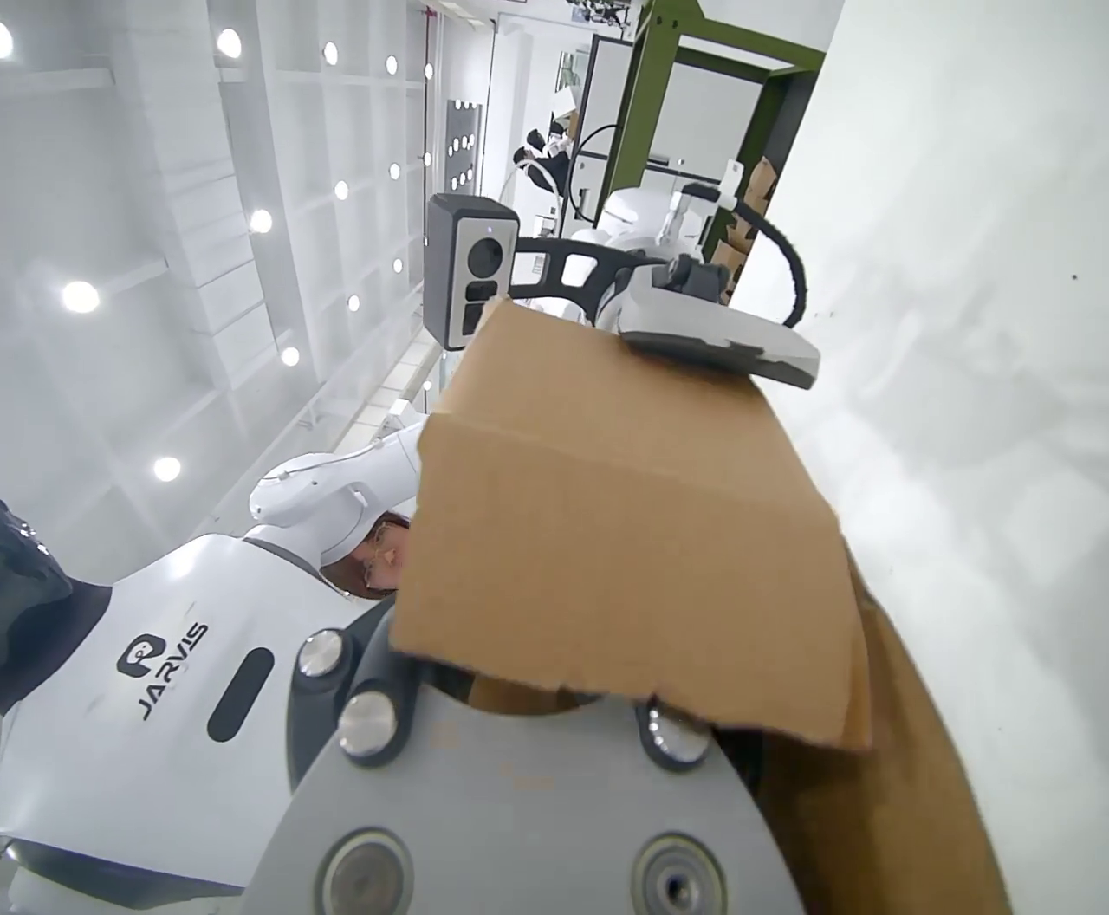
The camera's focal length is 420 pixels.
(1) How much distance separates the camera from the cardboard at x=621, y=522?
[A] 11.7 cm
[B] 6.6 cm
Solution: B
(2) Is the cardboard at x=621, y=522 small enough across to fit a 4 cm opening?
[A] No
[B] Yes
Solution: A
